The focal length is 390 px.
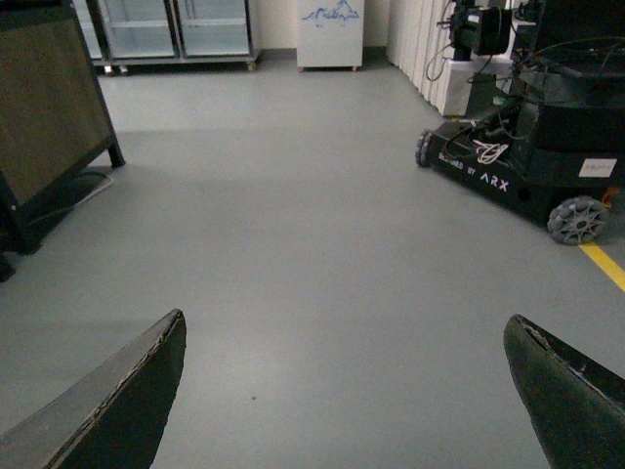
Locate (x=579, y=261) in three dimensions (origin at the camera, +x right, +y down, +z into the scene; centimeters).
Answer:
(70.5, 5.8, 101.8)

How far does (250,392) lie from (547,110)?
91.6 centimetres

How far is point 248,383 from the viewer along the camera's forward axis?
0.713 metres

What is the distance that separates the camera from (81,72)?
136.8 cm

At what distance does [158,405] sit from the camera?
85 mm

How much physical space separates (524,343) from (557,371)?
11 millimetres

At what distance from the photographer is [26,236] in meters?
1.083

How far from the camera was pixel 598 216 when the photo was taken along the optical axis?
1001mm

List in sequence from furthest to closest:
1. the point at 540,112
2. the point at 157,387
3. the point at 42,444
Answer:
1. the point at 540,112
2. the point at 157,387
3. the point at 42,444

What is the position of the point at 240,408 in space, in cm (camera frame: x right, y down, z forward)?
(-12.4, 29.3, 66.9)

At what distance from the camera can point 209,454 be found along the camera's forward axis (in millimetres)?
606

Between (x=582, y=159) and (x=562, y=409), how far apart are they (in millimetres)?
1087

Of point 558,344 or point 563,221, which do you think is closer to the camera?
point 558,344

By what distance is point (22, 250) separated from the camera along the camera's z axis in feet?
3.583

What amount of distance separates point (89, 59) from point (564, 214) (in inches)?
65.07

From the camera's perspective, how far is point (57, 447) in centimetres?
5.9

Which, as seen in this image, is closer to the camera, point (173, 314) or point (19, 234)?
point (173, 314)

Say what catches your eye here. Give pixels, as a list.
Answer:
- dark wooden cabinet (48, 107)
